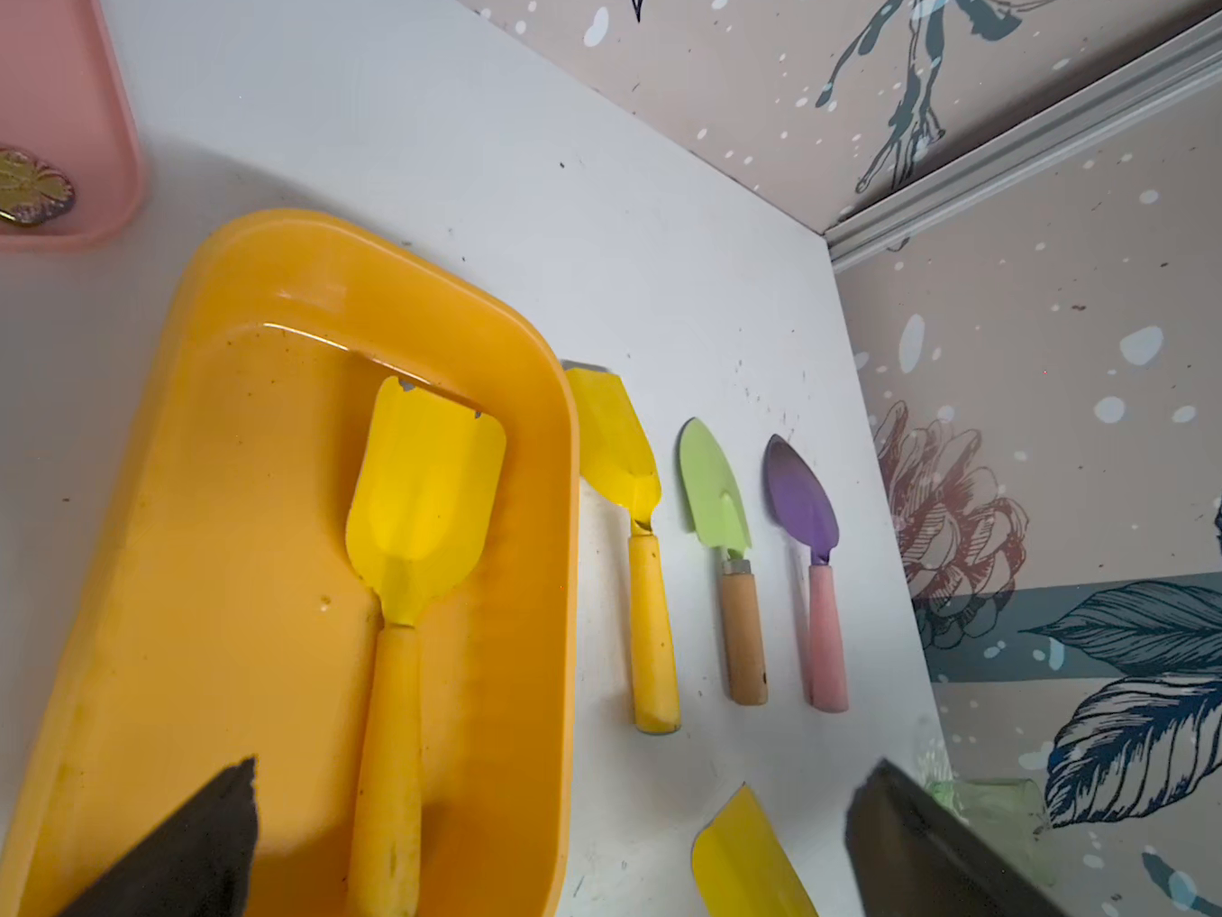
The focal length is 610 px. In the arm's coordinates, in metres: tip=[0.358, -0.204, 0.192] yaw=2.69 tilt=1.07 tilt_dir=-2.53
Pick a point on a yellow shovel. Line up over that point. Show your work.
Yellow shovel: at (436, 447)
Going straight down, the gripper lands at: (235, 750)
Error right in the image ≈ 0.056 m
Error up in the image ≈ 0.117 m
Image right, in the arm's axes = (cos(yaw), sin(yaw)) = (cos(2.69), sin(2.69)) = (-0.900, 0.436)
Image up, in the arm's axes = (-sin(yaw), cos(yaw)) = (-0.436, -0.900)
Move = error right * image right + error up * image up = 0.056 * (-0.900, 0.436) + 0.117 * (-0.436, -0.900) = (-0.101, -0.081) m
New position = tip + move = (0.358, -0.204) + (-0.101, -0.081) = (0.257, -0.285) m
Distance to move = sqrt((-0.101)^2 + (-0.081)^2) = 0.129 m
Lined up already (within 0.02 m)? 0.129 >= 0.02, so no
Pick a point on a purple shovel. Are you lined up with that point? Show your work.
Purple shovel: at (802, 508)
Going straight down, the gripper lands at: (235, 750)
Error right in the image ≈ 0.392 m
Error up in the image ≈ 0.159 m
Image right, in the arm's axes = (cos(yaw), sin(yaw)) = (cos(2.69), sin(2.69)) = (-0.900, 0.436)
Image up, in the arm's axes = (-sin(yaw), cos(yaw)) = (-0.436, -0.900)
Move = error right * image right + error up * image up = 0.392 * (-0.900, 0.436) + 0.159 * (-0.436, -0.900) = (-0.422, 0.028) m
New position = tip + move = (0.358, -0.204) + (-0.422, 0.028) = (-0.064, -0.176) m
Distance to move = sqrt((-0.422)^2 + 0.028^2) = 0.423 m
Lined up (within 0.02 m)? 0.423 >= 0.02, so no
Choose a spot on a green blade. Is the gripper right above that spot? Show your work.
Green blade: at (712, 492)
Going straight down, the gripper lands at: (235, 750)
Error right in the image ≈ 0.283 m
Error up in the image ≈ 0.150 m
Image right, in the arm's axes = (cos(yaw), sin(yaw)) = (cos(2.69), sin(2.69)) = (-0.900, 0.436)
Image up, in the arm's axes = (-sin(yaw), cos(yaw)) = (-0.436, -0.900)
Move = error right * image right + error up * image up = 0.283 * (-0.900, 0.436) + 0.150 * (-0.436, -0.900) = (-0.320, -0.012) m
New position = tip + move = (0.358, -0.204) + (-0.320, -0.012) = (0.038, -0.216) m
Distance to move = sqrt((-0.320)^2 + (-0.012)^2) = 0.320 m
Lined up (within 0.02 m)? 0.320 >= 0.02, so no
